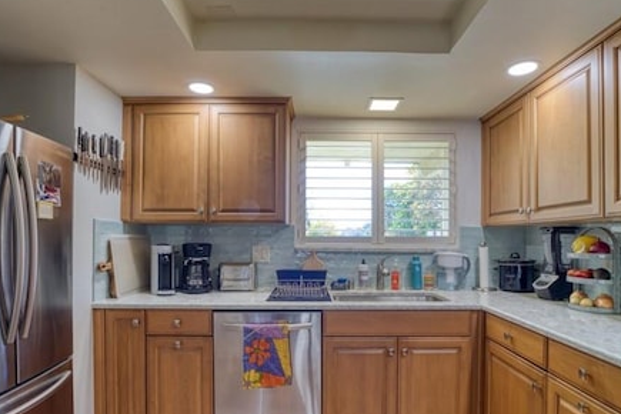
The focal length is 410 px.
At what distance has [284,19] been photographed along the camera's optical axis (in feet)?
6.54

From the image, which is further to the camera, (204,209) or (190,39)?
(204,209)

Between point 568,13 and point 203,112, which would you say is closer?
point 568,13

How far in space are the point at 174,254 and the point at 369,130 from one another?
1.62 m

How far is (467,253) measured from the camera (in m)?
2.99

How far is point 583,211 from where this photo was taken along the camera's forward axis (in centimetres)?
187

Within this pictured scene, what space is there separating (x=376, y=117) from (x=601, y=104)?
149cm

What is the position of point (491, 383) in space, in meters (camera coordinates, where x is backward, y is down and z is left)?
(-2.12, 0.94, -0.97)

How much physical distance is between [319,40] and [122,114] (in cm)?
142

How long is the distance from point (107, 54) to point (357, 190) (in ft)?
5.70

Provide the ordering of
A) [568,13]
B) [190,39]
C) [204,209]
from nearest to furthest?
[568,13], [190,39], [204,209]

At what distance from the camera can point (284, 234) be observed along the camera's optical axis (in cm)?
299

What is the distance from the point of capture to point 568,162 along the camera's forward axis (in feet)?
6.53

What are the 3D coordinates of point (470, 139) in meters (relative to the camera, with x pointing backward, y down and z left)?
(-3.07, -0.49, -1.18)

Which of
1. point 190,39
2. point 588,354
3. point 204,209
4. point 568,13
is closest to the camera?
point 588,354

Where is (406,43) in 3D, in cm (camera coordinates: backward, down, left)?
(-200, -76, -45)

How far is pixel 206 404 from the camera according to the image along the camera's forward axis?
7.36 ft

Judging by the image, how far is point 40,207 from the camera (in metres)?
1.75

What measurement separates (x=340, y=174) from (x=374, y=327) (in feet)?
3.91

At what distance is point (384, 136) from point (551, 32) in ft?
4.53

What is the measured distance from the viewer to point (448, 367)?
2234 mm

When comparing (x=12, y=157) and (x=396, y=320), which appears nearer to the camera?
(x=12, y=157)

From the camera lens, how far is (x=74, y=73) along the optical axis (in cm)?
219
